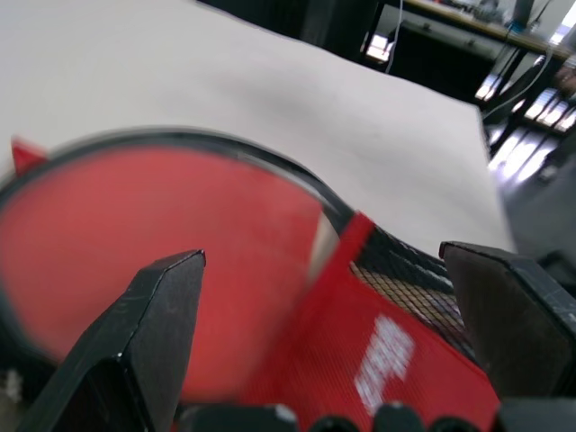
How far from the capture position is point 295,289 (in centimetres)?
17.3

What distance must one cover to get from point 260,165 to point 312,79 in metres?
0.252

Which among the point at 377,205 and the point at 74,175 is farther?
the point at 377,205

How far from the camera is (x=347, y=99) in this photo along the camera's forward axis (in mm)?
432

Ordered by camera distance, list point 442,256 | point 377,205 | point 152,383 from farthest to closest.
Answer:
point 377,205 → point 442,256 → point 152,383

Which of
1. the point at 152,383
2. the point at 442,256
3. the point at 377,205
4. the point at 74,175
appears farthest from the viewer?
the point at 377,205

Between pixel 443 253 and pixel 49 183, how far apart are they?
188 mm

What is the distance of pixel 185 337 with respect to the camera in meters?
0.085

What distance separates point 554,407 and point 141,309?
0.223ft

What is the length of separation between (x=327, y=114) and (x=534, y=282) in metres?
0.336

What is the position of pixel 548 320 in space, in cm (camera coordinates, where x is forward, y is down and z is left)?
(6.3, 1.9, -4.8)

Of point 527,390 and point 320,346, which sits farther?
point 320,346

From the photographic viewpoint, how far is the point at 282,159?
261 mm

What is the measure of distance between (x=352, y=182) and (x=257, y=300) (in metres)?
0.163

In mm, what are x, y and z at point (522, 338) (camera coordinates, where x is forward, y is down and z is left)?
(70, 24, -47)

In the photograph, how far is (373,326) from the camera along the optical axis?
0.160 metres

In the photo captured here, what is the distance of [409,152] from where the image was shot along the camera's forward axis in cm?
36.7

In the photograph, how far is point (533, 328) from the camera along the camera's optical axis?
67 millimetres

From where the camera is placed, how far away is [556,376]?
0.061 m

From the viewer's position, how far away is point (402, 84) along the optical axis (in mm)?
543

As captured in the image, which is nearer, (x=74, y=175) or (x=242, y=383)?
(x=242, y=383)

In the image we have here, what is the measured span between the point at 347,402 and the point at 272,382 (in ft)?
0.095

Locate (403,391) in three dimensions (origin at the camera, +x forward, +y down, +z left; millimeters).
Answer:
(137, 68, -46)
